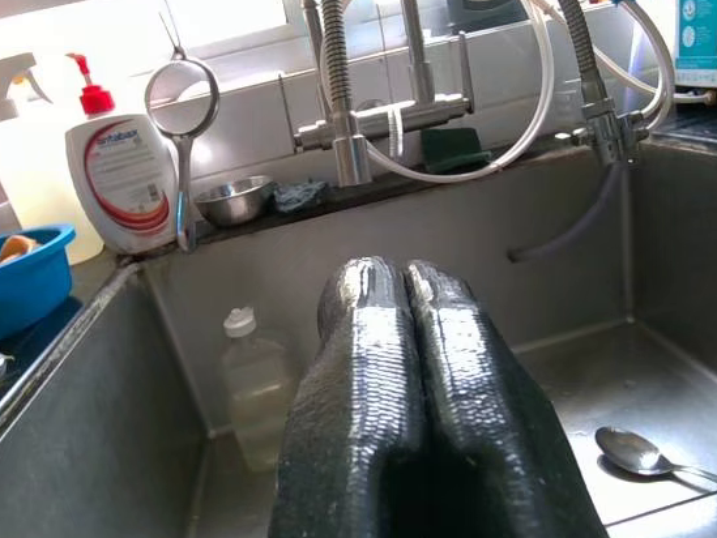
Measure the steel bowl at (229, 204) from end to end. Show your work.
Physical span ≈ 7.5 cm
Edges: (200, 212), (272, 193)
Span in pixels = √((272 - 200)² + (212 - 193)²) = 74 px
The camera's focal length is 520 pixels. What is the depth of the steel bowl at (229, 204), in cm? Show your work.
Distance = focal length · physical span / span in pixels = 520 · 7.5 / 74 = 52.7 cm
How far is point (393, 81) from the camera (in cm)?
54.6
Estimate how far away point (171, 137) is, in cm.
52.5
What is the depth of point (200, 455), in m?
0.543
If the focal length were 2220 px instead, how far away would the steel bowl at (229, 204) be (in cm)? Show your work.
Distance = focal length · physical span / span in pixels = 2220 · 7.5 / 74 = 225.0 cm
